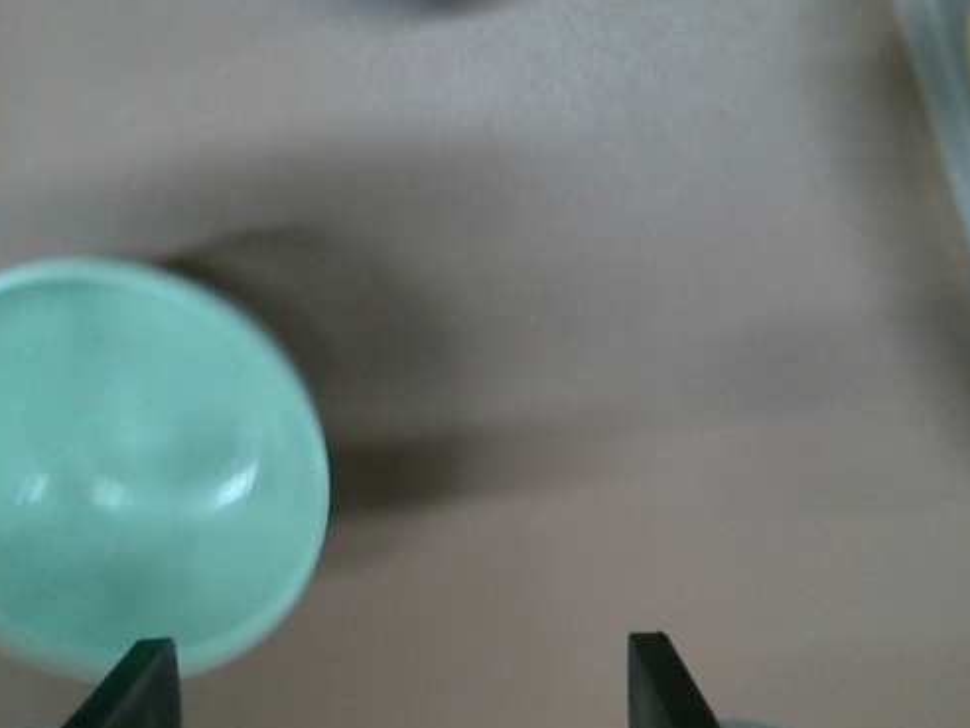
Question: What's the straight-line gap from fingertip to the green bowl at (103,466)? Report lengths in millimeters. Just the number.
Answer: 167

